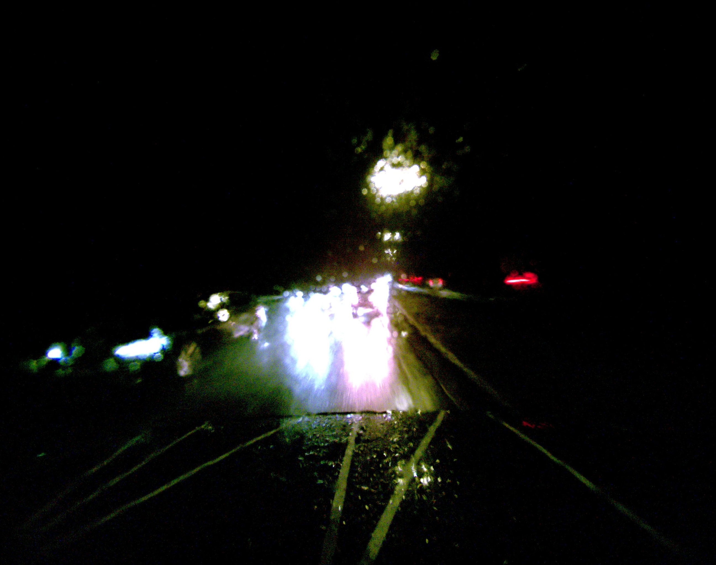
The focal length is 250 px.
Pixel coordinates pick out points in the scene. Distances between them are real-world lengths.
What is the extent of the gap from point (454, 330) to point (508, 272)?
80.9 feet

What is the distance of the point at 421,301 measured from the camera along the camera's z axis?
15.0 meters

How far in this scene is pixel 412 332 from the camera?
7738 millimetres

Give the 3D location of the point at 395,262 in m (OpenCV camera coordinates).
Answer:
(7.41, -4.66, 51.88)

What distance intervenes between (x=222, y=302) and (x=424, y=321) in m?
6.44

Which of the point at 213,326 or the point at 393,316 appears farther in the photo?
the point at 393,316

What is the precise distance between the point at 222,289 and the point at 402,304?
18676 mm

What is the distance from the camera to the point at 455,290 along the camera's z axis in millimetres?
11862

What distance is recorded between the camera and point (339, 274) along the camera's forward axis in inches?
2863

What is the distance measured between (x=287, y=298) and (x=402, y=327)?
24.1 meters

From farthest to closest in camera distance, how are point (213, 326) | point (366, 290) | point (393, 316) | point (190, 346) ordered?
point (366, 290) > point (393, 316) > point (213, 326) > point (190, 346)

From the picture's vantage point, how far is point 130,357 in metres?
3.69

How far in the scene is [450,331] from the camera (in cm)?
711

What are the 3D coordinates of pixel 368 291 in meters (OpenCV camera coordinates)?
(0.48, 0.34, 13.07)

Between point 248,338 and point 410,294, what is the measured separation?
50.1ft

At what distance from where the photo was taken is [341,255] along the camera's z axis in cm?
7082

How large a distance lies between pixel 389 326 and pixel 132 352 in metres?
6.91

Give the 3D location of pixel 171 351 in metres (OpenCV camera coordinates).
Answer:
(-3.05, 1.08, 4.10)

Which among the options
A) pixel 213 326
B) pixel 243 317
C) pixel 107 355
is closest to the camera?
pixel 107 355

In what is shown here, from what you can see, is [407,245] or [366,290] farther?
[407,245]

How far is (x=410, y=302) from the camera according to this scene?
50.5ft

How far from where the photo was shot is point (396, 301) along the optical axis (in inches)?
696

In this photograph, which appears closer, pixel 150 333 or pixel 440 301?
pixel 150 333
